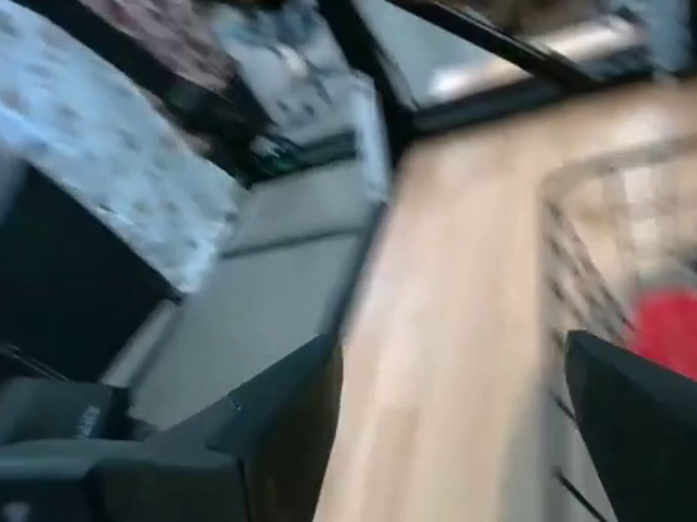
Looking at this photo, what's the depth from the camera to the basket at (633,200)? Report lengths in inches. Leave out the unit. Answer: 15.9
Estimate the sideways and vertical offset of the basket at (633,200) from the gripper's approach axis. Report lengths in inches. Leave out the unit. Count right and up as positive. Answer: [6.7, -1.4]
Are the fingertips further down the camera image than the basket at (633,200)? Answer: yes
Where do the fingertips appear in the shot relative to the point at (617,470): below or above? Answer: above
